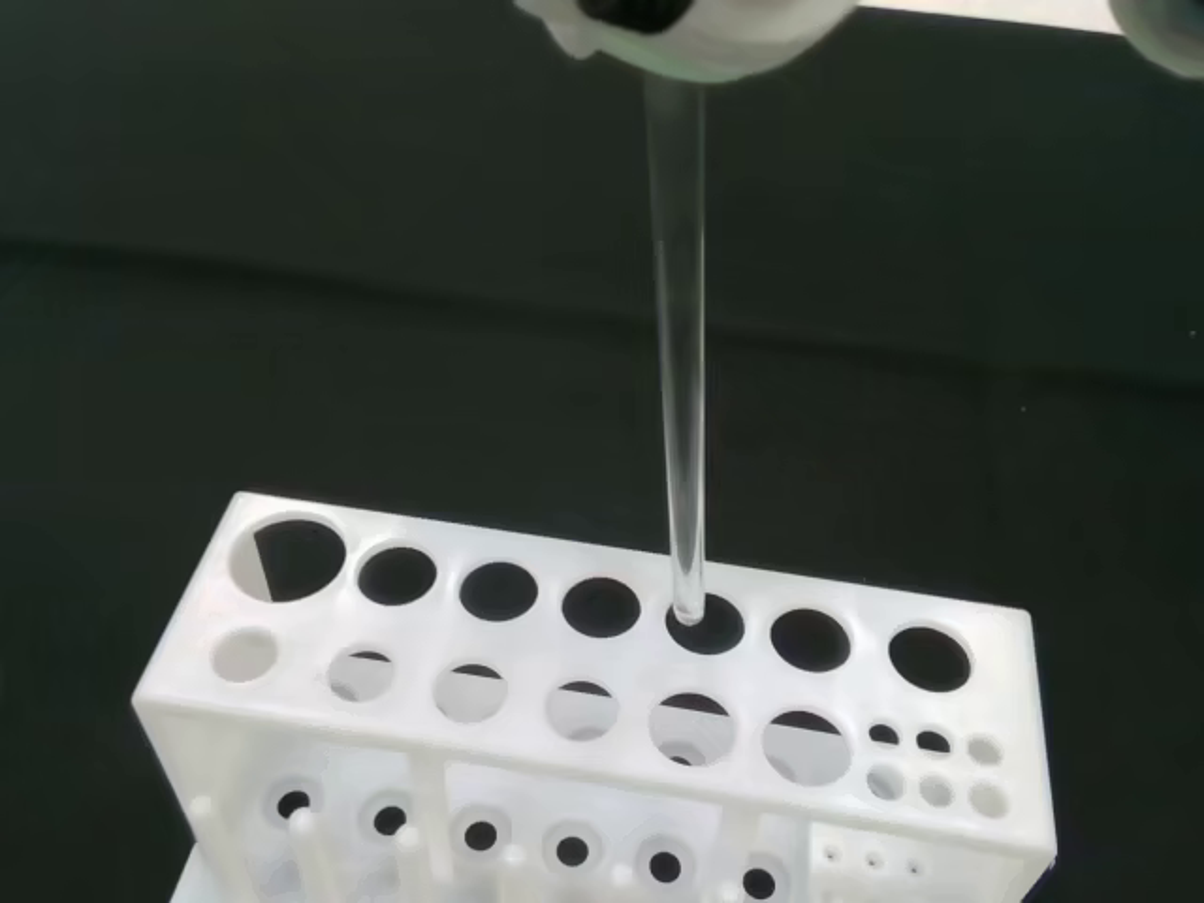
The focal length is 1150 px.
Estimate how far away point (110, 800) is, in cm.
35.9
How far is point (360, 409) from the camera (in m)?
0.479
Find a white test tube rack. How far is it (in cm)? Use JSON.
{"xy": [567, 751], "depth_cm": 28.0}
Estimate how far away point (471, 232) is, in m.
0.566
